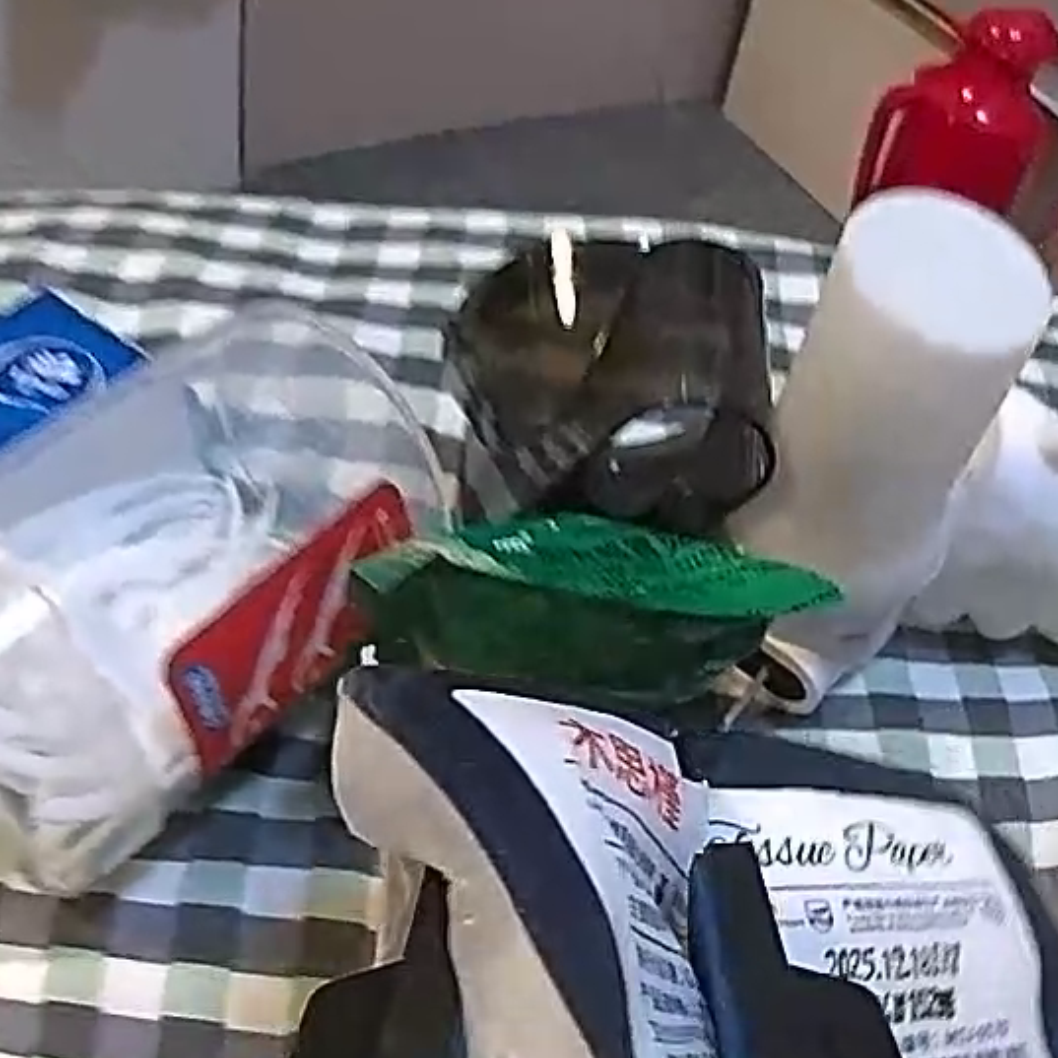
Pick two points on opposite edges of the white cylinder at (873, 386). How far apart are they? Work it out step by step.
Real size ≈ 3.0 cm
Edge pixels: (800, 353), (983, 437)
Size in the image = √((983 − 800)² + (437 − 353)²) = 201 px
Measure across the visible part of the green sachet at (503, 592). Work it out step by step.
Real size ≈ 6.1 cm
Edge pixels: (355, 570), (766, 633)
Size in the image = √((766 − 355)² + (633 − 570)²) = 416 px
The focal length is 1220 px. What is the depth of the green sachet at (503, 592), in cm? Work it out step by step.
Distance from the camera = focal length × real size / size in the image = 1220 × 6.1 / 416 = 17.9 cm
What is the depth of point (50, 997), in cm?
16.8
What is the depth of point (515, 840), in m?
0.103
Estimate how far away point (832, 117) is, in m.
1.216
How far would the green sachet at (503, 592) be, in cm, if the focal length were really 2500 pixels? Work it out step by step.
Distance from the camera = focal length × real size / size in the image = 2500 × 6.1 / 416 = 36.7 cm
